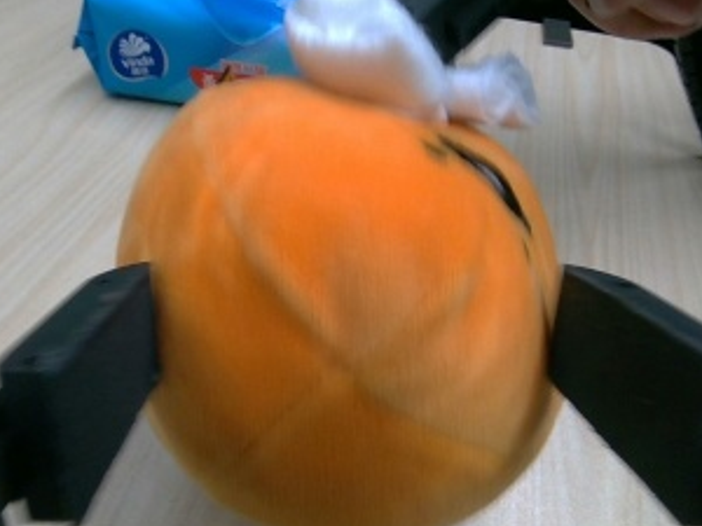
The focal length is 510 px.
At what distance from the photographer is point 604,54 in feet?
1.272

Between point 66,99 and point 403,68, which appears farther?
point 66,99

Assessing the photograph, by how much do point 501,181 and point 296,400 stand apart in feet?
0.184

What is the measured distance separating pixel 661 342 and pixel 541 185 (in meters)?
0.213

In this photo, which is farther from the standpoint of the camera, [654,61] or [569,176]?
[654,61]

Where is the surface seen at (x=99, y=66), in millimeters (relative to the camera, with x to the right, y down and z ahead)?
(-146, -114, 280)

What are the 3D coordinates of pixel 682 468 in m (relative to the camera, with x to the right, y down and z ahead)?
(0.045, 0.028, 0.073)

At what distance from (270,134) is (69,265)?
0.164 meters

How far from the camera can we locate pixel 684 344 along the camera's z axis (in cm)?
7.2

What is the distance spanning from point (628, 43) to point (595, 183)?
198 millimetres

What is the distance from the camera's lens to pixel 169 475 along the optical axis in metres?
0.156

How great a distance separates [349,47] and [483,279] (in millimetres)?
57

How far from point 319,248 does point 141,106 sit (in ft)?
0.864

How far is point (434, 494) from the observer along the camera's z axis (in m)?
0.084

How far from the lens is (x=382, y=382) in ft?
0.256

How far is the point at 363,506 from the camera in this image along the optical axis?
8.3 centimetres

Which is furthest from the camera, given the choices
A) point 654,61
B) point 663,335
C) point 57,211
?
point 654,61

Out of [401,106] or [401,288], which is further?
[401,106]

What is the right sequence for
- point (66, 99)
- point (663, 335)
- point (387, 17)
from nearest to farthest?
1. point (663, 335)
2. point (387, 17)
3. point (66, 99)

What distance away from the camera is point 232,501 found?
8.7 centimetres

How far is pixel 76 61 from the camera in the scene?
1.060ft

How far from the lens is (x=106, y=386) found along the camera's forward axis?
0.070 m

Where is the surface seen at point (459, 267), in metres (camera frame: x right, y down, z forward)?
(0.017, 0.001, 0.082)
